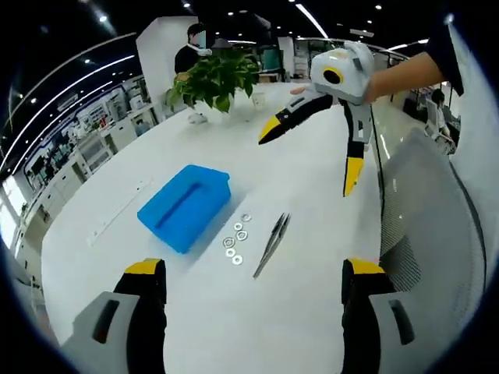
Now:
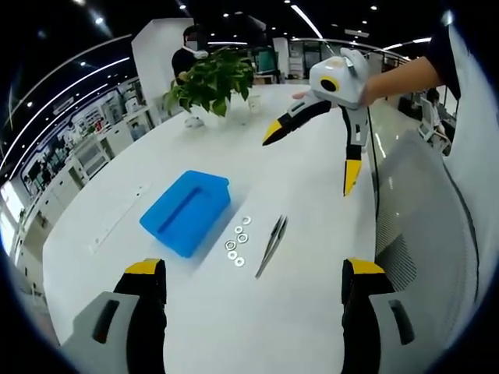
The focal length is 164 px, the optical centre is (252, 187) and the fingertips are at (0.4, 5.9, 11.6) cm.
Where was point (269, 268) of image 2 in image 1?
[268, 267]
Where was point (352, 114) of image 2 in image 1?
[355, 110]
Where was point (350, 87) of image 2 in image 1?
[355, 80]
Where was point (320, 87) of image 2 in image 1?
[323, 79]
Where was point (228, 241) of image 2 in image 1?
[226, 238]
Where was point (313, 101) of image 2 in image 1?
[314, 96]
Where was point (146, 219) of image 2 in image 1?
[144, 213]
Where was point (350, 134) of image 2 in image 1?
[352, 130]
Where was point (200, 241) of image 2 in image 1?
[198, 237]
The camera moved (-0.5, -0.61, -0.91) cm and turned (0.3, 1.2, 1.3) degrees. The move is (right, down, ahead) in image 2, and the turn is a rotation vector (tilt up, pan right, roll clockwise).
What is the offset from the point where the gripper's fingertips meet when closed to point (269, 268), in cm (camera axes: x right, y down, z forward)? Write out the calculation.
Same point in image 1: (268, 267)
Lens distortion: small
Without the rotation = (268, 267) rotated by (-0.3, -1.2, -1.3) degrees = (266, 268)
Parallax in x = 266 - 269 = -3 px, too small to triangulate
Depth ≈ 22.6 cm
Right of the camera ≈ 2.6 cm
Down from the camera ≈ 12.3 cm
Offset = (right, down, depth) - fingertips = (2.6, 12.3, 22.6) - (0.4, 5.9, 11.6) = (2.2, 6.4, 11.0) cm
Between the fingers? no
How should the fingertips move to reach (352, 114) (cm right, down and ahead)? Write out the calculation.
Same point in image 1: (355, 110)
Lens distortion: too large to triangulate
Depth ≈ 18.5 cm
Right of the camera ≈ 14.3 cm
Down from the camera ≈ -10.3 cm
Offset = (right, down, depth) - fingertips = (14.3, -10.3, 18.5) - (0.4, 5.9, 11.6) = (13.9, -16.2, 6.9) cm
Between the fingers? no
